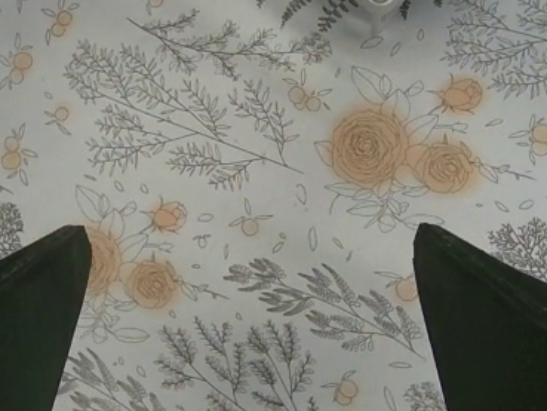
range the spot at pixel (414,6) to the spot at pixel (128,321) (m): 0.235
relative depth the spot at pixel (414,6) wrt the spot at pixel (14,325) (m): 0.207
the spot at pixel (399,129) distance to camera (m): 0.311
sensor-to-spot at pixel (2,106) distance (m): 0.345
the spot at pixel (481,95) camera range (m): 0.305
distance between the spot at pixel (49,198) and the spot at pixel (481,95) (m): 0.249
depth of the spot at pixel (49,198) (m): 0.339
